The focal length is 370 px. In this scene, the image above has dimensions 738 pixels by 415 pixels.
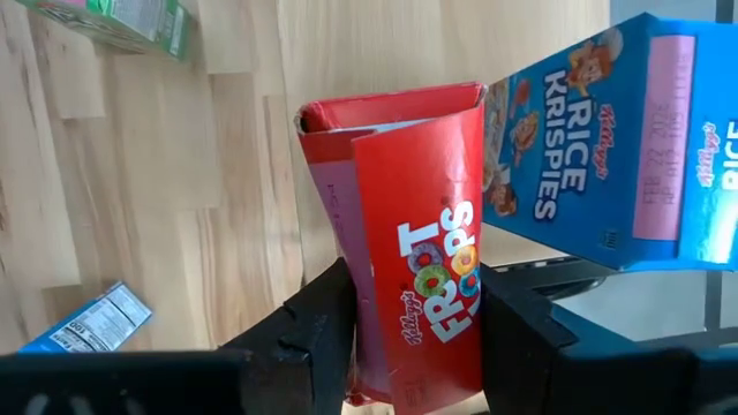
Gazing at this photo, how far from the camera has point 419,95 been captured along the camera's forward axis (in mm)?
81

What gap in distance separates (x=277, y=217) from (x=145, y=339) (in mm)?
168

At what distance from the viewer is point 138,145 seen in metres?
0.325

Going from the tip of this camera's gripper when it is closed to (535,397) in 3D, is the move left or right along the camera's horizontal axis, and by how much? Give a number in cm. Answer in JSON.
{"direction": "right", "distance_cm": 1.7}

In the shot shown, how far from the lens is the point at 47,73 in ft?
1.006

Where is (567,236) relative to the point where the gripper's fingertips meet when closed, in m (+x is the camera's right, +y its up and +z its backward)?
(0.056, 0.009, -0.019)

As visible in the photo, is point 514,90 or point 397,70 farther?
point 397,70

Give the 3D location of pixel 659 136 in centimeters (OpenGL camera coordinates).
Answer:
(7.5, 1.9, -9.7)

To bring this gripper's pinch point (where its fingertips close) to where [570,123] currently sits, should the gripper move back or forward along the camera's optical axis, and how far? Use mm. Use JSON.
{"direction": "forward", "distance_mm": 20}

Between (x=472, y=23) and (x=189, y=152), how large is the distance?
258mm

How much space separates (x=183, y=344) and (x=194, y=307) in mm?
38

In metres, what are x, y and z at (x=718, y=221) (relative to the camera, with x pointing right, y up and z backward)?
(0.094, -0.004, -0.101)

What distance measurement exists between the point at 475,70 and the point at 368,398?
7.26 inches

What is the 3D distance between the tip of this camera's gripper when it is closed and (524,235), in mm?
69

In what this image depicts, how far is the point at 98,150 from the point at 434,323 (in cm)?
35.7

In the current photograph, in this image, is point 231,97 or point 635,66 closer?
point 635,66

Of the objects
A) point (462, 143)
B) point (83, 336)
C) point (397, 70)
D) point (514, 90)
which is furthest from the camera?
point (83, 336)

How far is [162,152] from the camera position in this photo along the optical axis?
32.9 centimetres

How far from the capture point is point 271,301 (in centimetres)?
36.1

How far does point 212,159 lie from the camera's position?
33.6 centimetres

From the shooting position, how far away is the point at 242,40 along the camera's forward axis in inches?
12.90

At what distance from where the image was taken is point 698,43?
0.315ft

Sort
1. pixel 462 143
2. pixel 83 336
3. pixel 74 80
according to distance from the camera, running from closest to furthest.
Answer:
pixel 462 143 → pixel 83 336 → pixel 74 80

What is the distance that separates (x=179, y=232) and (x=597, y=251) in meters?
0.335

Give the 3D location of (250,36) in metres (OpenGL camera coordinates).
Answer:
(-0.110, 0.153, -0.328)

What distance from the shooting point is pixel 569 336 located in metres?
0.061
